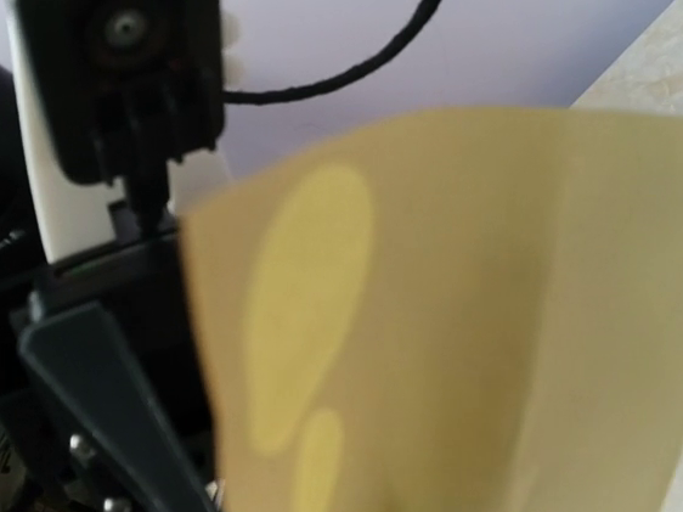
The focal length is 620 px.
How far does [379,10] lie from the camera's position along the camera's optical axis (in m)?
0.60

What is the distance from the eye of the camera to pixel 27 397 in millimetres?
145

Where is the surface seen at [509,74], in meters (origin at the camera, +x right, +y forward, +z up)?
(0.185, 0.652, 0.197)

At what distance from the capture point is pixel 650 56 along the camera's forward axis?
1.873 feet

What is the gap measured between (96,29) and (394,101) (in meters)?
0.58

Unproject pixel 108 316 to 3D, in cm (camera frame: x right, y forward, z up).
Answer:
(-4.8, 12.3, -1.3)

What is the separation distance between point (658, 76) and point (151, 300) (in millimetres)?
571

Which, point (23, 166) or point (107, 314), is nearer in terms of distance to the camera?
point (107, 314)

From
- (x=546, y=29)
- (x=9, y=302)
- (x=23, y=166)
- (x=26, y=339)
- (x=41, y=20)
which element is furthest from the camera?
(x=546, y=29)

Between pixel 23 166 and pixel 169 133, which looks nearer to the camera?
pixel 169 133

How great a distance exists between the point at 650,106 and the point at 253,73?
1.277ft

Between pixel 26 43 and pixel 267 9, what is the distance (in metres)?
0.53

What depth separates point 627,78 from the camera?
583 millimetres

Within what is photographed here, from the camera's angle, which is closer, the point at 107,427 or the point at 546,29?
the point at 107,427

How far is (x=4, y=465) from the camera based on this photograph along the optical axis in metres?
4.12

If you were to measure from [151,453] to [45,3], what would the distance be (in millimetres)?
80

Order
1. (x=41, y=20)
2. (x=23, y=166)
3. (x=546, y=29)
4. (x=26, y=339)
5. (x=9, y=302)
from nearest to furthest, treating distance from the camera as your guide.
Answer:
(x=41, y=20) < (x=26, y=339) < (x=9, y=302) < (x=23, y=166) < (x=546, y=29)

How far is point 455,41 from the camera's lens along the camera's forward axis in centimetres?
62.6

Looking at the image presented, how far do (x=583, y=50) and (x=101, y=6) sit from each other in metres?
0.66

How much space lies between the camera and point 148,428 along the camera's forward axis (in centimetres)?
11.1

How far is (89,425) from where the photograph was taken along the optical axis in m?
0.11

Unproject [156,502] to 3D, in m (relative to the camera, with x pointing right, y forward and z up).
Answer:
(-0.033, 0.104, -0.044)

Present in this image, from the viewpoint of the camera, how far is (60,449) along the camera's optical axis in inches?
6.08
